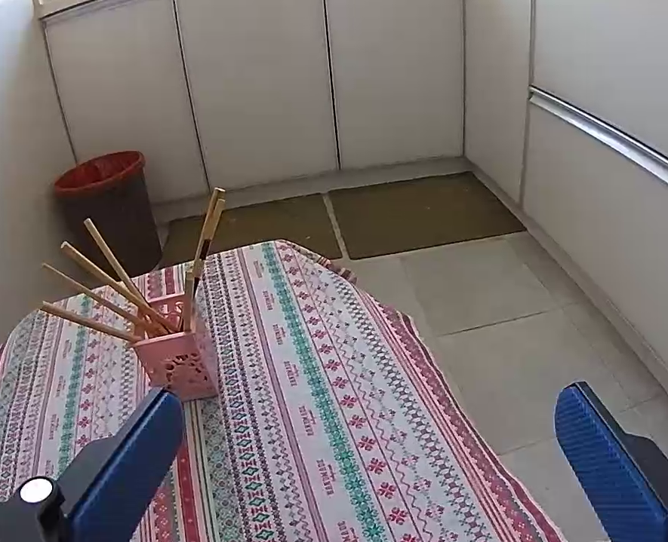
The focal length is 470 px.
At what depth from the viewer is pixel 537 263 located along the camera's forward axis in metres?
1.07

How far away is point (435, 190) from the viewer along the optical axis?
1.41m

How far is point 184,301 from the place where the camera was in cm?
48.0

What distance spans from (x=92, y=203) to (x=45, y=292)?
0.823 ft

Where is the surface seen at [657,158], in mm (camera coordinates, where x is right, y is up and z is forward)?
(509, 179, 593)

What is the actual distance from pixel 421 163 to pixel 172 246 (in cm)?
80.9

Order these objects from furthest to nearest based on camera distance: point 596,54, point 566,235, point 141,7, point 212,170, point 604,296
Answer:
point 212,170 > point 141,7 > point 566,235 > point 604,296 > point 596,54

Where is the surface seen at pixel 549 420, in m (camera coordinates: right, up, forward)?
(0.365, -0.259, 0.707)

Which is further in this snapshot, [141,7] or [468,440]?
[141,7]

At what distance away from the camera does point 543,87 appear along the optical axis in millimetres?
880

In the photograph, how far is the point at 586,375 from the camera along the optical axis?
76.8cm

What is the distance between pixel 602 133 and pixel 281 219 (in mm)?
914

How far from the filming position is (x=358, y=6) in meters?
1.12

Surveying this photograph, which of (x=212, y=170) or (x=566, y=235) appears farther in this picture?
(x=212, y=170)

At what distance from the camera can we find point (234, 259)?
2.341ft

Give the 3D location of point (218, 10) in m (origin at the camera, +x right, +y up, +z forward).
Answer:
(-0.320, 0.691, 1.077)

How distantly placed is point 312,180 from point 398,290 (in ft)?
1.80

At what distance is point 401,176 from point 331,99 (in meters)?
0.34

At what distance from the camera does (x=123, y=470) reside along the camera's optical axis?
8.4 centimetres

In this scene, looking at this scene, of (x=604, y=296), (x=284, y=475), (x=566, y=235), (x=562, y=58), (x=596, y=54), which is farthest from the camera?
(x=566, y=235)

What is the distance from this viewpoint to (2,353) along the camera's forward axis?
0.59 meters

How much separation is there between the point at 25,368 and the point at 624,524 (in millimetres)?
723

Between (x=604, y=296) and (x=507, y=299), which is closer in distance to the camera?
(x=604, y=296)
